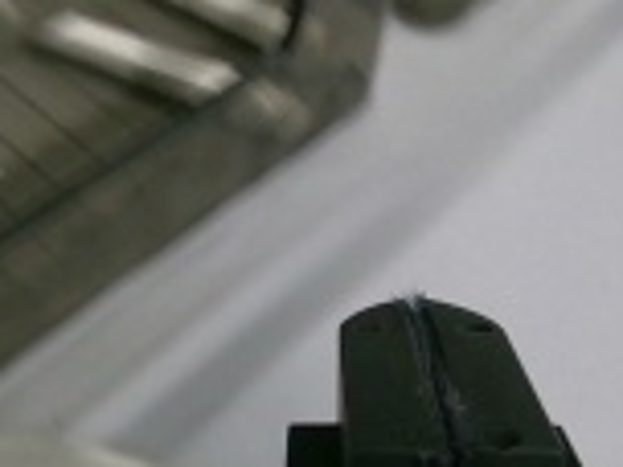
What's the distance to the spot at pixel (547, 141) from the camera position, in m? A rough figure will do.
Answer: It's 0.20 metres away.
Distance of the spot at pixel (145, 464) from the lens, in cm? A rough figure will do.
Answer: Depth: 14 centimetres.
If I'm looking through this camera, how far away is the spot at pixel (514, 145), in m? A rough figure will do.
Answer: Around 0.20 metres.
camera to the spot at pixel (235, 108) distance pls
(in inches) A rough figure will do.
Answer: 6 inches from the camera.
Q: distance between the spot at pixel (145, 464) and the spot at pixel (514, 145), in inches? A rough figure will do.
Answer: It's about 4 inches.
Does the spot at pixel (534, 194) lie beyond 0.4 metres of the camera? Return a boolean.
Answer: False
